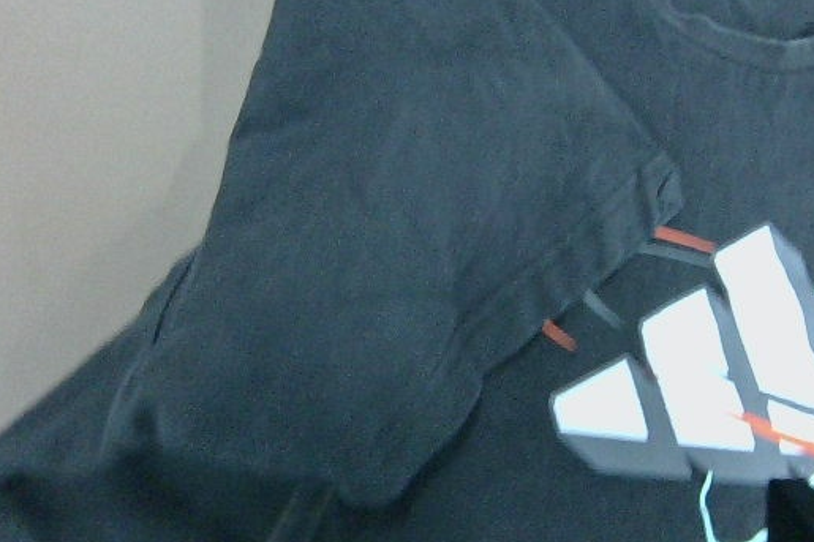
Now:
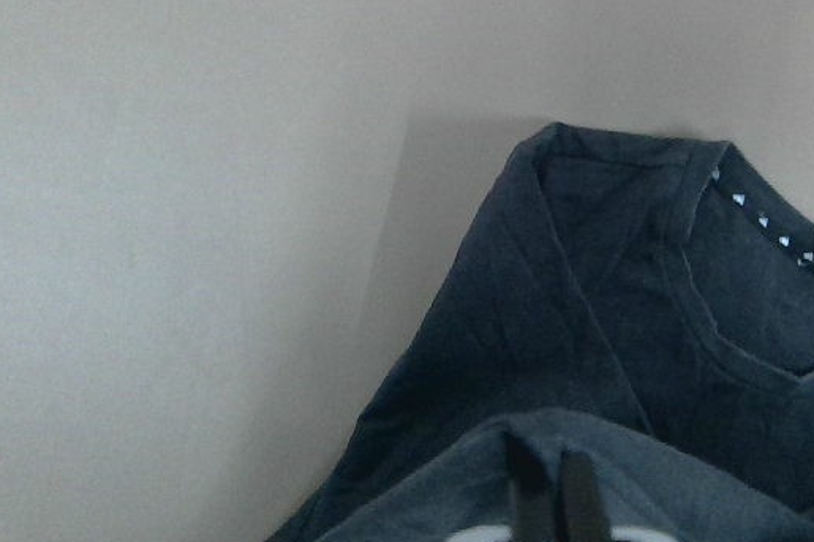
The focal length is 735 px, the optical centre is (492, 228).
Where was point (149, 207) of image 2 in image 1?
out of view
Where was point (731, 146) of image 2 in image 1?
out of view
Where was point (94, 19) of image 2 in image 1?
out of view
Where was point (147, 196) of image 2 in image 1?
out of view
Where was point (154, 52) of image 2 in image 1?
out of view
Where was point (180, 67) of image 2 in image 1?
out of view
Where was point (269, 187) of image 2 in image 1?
out of view
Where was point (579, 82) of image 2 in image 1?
out of view
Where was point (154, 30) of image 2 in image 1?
out of view
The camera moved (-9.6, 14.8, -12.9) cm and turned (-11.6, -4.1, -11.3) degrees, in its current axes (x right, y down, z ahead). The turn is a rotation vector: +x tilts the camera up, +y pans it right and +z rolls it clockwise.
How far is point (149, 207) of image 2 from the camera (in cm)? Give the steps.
Match in image 1: out of view, so can't triangulate
Depth ≈ 31.6 cm
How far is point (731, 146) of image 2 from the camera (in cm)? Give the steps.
Match in image 1: out of view, so can't triangulate
Depth ≈ 39.2 cm
